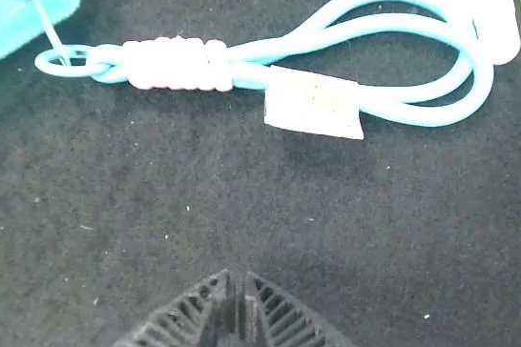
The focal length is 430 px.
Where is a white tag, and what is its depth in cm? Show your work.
Location: (310, 102)
Endpoints: (265, 94), (358, 112)
Apparent size = √((358 - 265)² + (112 - 94)²) = 95 px
True size ≈ 3.4 cm
Distance = focal length × true size / apparent size = 430 × 3.4 / 95 = 15.4 cm
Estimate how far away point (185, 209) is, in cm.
16.0
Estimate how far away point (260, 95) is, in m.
0.17
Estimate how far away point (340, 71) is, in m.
0.17
